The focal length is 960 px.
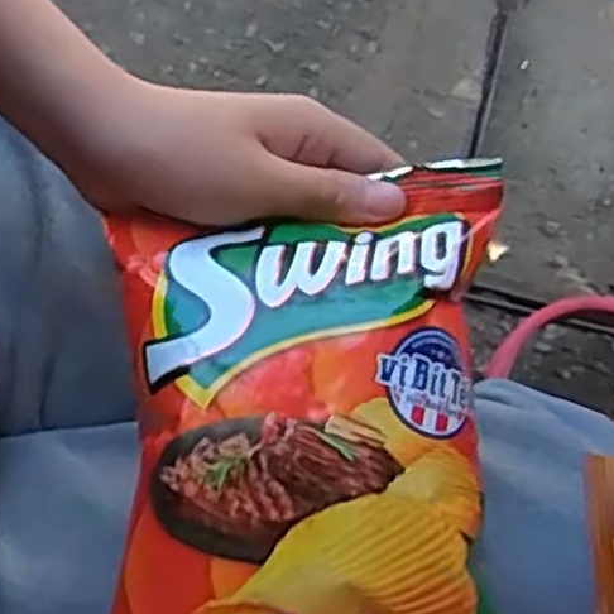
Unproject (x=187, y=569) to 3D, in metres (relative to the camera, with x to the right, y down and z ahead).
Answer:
(-0.036, 0.079, 0.293)

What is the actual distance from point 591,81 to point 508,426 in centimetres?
77.4

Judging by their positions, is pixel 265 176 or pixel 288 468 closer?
pixel 288 468

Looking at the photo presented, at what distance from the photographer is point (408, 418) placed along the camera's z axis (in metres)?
0.300

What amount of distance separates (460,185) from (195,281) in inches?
3.95

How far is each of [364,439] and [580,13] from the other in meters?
0.905

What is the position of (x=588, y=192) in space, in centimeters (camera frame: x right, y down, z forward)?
(30.0, -12.2, 102.4)

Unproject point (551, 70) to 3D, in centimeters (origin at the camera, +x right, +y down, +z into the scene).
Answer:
(27.0, -26.2, 105.5)

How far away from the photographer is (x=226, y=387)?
298mm

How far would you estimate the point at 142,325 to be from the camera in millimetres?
314

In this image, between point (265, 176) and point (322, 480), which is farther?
point (265, 176)

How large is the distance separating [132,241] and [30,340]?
0.256ft

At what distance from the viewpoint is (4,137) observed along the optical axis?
0.416m

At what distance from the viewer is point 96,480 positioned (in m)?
0.350

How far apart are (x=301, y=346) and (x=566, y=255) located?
764 millimetres

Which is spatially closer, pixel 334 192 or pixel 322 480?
pixel 322 480

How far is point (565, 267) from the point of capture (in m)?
1.007

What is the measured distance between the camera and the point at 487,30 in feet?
3.435

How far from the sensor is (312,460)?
29.4 centimetres

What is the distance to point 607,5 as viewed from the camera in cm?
106.6

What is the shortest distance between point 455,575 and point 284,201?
0.438ft
